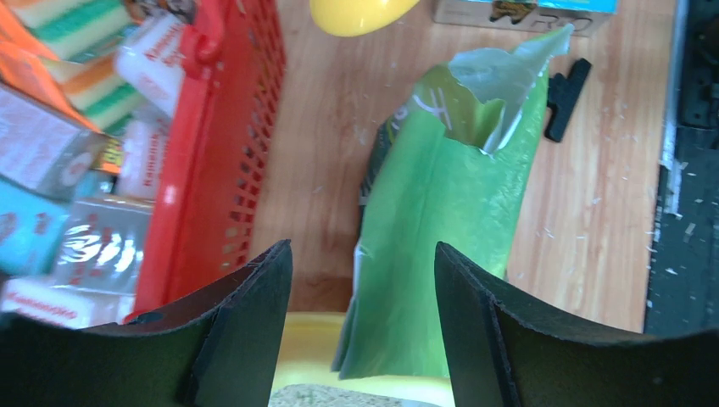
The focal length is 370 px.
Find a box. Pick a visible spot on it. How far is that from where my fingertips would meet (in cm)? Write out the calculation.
Where the fingertips would meet: at (362, 250), depth ~ 14.9 cm
Box: at (532, 17), depth ~ 40.8 cm
Ahead = object depth - fingertip depth = 40.8 - 14.9 = 25.9 cm
Right of the fingertips ~ 18.9 cm
Down from the fingertips ~ -23.1 cm
Straight-line distance = sqrt(ahead**2 + right**2 + down**2) = sqrt(25.9**2 + 18.9**2 + (-23.1)**2) = 39.5 cm
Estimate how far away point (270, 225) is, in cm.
41.9
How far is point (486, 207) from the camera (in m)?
0.199
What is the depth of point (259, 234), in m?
0.419
